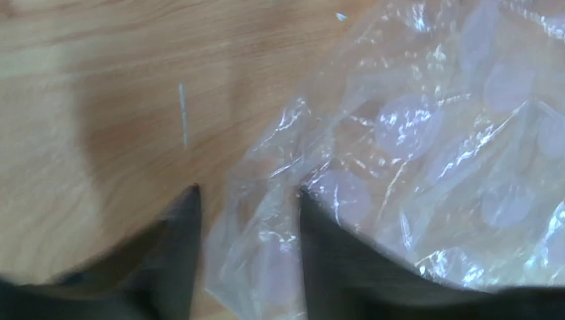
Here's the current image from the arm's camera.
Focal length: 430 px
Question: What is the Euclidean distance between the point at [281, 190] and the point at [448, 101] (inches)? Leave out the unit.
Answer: 3.2

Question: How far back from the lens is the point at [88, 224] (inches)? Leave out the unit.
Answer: 5.9

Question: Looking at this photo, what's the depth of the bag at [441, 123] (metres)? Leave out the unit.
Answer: 0.187

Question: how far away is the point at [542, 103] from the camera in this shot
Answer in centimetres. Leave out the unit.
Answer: 20.3

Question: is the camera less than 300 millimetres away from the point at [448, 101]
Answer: yes

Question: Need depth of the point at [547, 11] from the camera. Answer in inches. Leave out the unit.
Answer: 7.7

